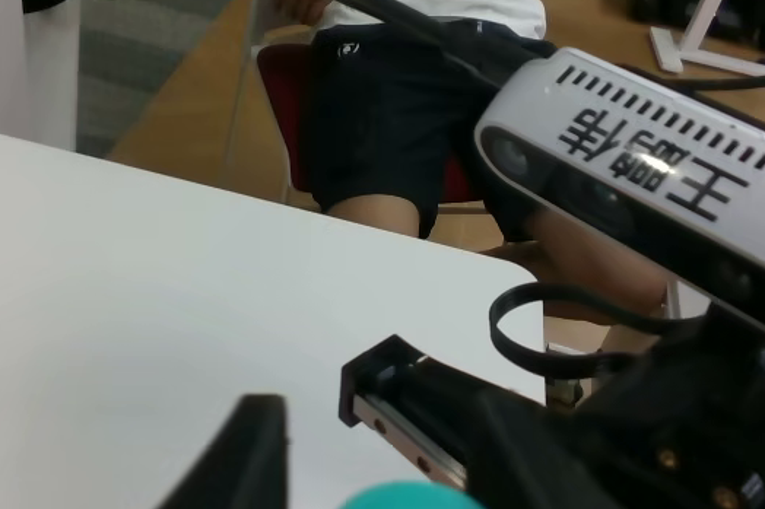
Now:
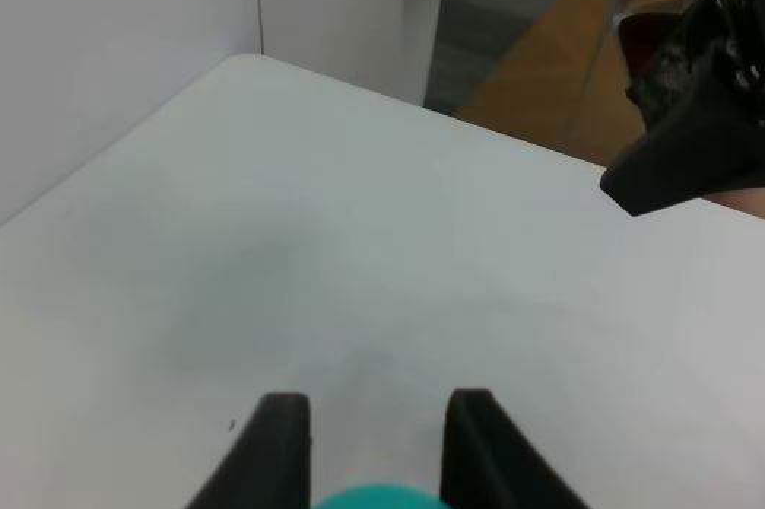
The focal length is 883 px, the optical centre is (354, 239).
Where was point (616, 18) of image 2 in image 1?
[254, 49]
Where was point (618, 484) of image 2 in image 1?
hidden
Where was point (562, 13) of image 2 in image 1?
[213, 47]
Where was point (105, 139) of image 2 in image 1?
out of view
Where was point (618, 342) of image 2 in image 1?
[237, 360]
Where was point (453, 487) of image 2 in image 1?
on the gripper
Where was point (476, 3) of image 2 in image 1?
[125, 38]
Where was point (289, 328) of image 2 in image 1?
out of view
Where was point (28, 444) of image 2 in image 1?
out of view
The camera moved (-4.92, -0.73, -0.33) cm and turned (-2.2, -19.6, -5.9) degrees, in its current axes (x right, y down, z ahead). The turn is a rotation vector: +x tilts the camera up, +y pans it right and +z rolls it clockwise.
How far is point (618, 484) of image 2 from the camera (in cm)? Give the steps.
Same point in image 1: hidden, so can't triangulate
Depth by eye ~ 44.7 cm
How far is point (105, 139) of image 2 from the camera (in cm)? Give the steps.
Same point in image 1: out of view, so can't triangulate
Depth by eye ~ 64.5 cm
